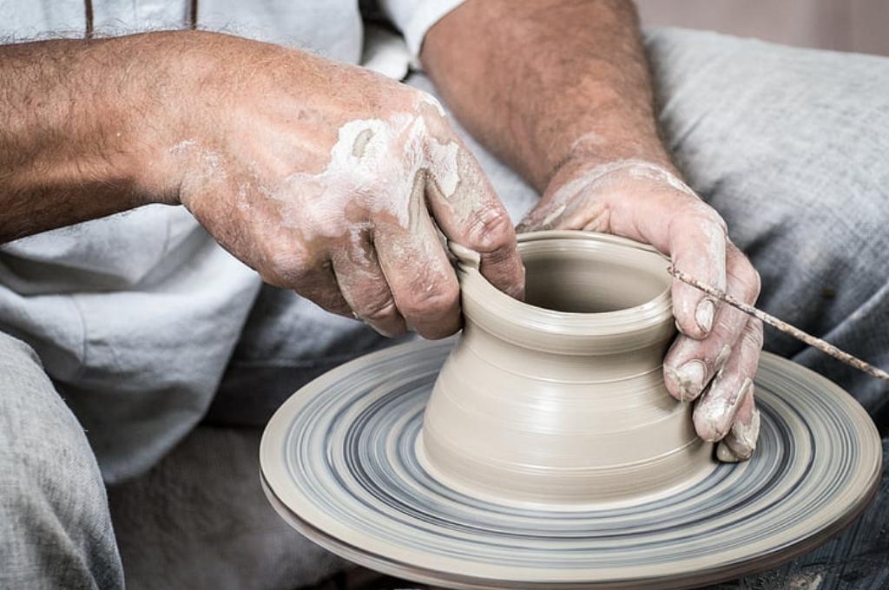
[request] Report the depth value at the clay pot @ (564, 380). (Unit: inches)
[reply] Close to 29.8 inches.
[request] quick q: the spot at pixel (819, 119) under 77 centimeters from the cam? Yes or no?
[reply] No
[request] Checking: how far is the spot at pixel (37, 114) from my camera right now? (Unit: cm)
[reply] Its depth is about 80.7 centimeters.
